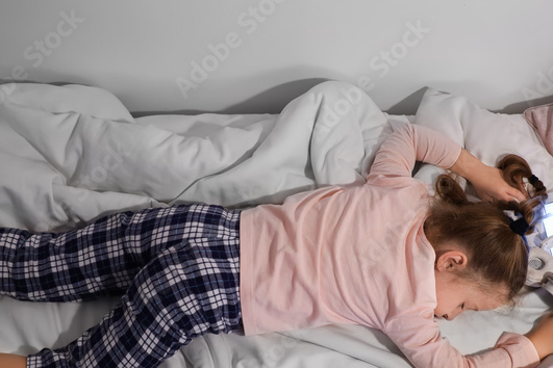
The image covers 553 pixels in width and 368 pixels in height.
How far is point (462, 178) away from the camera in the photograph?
4.29 ft

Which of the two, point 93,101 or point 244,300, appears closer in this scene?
point 244,300

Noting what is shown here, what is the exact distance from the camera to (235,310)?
43.9 inches

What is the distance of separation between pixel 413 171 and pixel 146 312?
66cm

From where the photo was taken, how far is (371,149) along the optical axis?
1.32 meters

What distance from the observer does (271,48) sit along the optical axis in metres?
1.31

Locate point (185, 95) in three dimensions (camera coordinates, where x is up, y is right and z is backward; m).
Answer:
(0.20, -0.20, -1.41)

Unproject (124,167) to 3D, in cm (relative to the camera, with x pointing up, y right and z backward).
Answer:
(3, -31, -127)

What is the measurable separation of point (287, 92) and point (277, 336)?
0.57 m

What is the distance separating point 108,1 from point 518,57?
0.86 metres

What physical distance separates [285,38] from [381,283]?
21.4 inches

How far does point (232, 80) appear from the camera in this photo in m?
1.38

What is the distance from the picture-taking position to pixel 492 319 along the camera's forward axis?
1192 mm

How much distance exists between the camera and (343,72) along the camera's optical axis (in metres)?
1.38

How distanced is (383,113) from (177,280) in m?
0.61

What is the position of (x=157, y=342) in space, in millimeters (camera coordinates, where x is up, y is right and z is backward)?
(-278, -207, -1054)

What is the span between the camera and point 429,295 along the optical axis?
1.08m

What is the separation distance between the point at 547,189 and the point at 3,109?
3.76 ft

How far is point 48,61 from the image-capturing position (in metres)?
1.34

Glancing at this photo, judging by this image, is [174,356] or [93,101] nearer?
[174,356]
